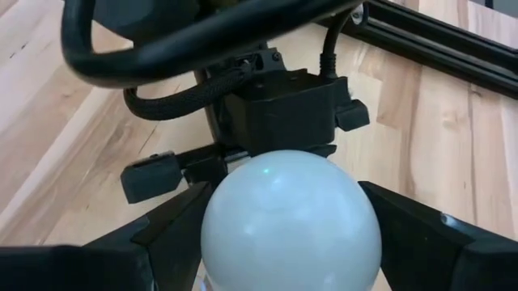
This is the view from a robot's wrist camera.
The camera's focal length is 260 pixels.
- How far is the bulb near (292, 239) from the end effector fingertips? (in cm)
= 2.9
